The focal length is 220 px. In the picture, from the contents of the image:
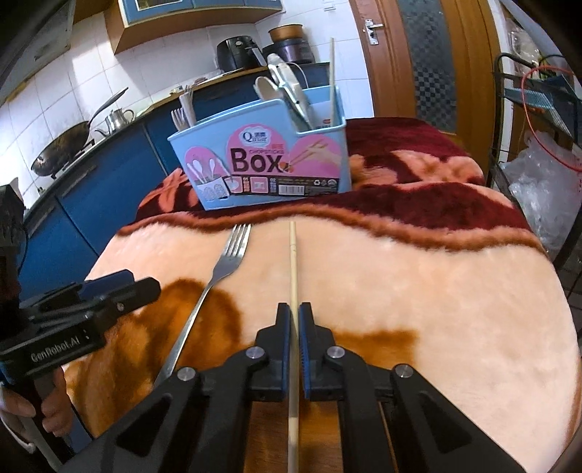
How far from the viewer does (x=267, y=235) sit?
0.634 feet

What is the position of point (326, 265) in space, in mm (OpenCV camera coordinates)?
(24, 9, 155)

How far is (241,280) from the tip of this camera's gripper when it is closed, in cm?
5.5

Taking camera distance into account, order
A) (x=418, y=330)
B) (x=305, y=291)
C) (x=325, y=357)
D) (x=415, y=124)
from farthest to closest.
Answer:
1. (x=415, y=124)
2. (x=305, y=291)
3. (x=418, y=330)
4. (x=325, y=357)

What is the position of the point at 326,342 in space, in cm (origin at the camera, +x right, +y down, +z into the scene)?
(1.4, 3.7, 8.7)

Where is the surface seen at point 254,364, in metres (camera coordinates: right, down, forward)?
(-0.013, 0.040, 0.072)

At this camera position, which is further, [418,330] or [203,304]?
[203,304]

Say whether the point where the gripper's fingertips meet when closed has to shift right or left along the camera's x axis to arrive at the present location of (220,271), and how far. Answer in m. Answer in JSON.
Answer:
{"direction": "left", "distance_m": 0.059}

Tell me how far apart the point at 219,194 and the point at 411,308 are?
22.6cm

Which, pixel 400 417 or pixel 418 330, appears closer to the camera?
pixel 400 417

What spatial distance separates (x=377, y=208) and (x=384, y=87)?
129.4cm

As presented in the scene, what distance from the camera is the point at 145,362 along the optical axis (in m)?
0.129

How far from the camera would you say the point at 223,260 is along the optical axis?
7.27 inches

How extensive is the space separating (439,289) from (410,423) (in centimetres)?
9.8

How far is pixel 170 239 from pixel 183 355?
152mm

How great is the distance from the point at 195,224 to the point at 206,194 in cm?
4.0

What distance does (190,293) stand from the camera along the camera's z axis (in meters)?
0.169

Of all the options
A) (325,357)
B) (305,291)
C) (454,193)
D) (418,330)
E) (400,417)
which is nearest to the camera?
(400,417)

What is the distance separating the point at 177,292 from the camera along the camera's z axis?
0.173 metres

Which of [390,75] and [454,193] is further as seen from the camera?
[390,75]

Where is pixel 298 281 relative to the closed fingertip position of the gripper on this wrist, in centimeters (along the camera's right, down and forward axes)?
(0.3, -1.7, 2.2)

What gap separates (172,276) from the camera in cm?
19.0

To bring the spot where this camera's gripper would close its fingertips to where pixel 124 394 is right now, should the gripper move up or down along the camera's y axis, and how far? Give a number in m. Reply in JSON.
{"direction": "down", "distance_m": 0.073}

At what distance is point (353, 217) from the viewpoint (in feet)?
0.601

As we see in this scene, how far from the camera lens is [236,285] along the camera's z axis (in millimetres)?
162

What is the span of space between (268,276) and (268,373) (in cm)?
9.2

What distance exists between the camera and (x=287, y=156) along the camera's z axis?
0.645 feet
